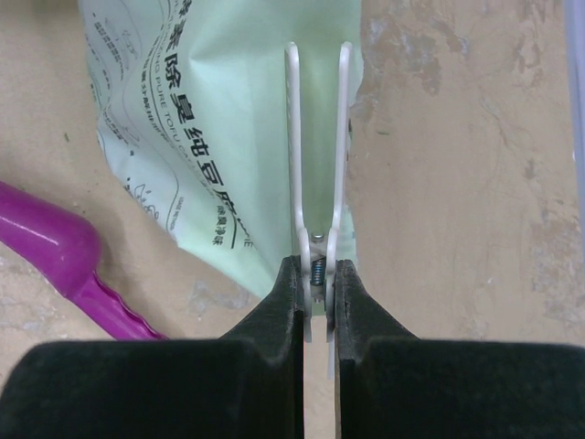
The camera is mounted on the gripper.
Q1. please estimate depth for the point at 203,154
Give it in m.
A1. 0.154m.

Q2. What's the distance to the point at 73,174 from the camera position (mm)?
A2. 336mm.

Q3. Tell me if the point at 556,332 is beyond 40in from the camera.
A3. No.

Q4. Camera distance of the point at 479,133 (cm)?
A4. 41.7cm.

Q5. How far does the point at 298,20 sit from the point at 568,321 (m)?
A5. 0.524m.

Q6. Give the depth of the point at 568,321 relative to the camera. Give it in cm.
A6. 46.7cm.

